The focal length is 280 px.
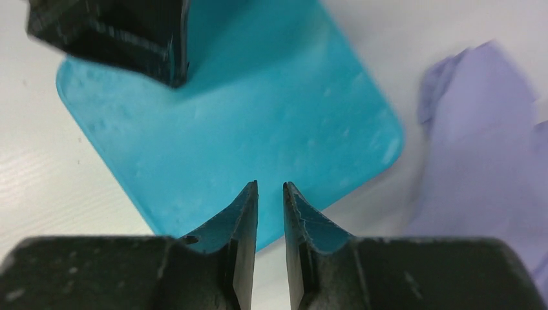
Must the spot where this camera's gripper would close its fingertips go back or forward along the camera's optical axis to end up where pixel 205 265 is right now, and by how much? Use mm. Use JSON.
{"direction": "back", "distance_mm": 105}

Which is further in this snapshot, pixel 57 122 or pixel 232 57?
pixel 57 122

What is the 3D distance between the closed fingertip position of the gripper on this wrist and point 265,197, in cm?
4.5

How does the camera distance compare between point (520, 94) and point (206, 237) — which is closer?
point (206, 237)

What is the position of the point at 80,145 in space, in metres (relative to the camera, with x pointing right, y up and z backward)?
(-0.176, 0.010, -0.254)

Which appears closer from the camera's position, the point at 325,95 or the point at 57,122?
the point at 325,95

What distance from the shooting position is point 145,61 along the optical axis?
0.506ft

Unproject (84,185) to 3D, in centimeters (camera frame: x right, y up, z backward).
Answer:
(-17.4, -2.7, -25.7)

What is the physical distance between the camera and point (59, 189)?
0.843ft

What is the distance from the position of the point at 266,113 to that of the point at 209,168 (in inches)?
2.14

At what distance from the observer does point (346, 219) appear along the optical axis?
25.9 centimetres

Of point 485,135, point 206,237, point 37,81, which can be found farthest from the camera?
point 37,81

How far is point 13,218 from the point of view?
25.9cm

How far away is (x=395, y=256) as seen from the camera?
0.108 feet

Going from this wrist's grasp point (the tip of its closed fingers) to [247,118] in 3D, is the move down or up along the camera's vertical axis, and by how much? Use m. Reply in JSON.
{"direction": "up", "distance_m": 0.043}

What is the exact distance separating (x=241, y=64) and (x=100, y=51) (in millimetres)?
86

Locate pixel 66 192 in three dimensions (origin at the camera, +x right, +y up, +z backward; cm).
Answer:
(-19.2, -3.4, -25.7)

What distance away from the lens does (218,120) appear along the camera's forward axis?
0.632ft

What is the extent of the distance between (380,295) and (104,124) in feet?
0.688

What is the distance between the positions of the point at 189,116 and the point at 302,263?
0.503 ft

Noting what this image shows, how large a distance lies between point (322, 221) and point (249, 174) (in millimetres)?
107

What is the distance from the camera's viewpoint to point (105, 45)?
0.433 feet

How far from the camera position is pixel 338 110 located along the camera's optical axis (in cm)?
19.2

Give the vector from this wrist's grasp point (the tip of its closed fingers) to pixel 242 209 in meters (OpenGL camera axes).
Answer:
(-0.009, -0.003, 0.049)

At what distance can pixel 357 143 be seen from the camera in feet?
0.630

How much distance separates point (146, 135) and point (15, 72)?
167mm

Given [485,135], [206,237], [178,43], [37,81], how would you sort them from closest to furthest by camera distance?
[206,237] → [178,43] → [485,135] → [37,81]
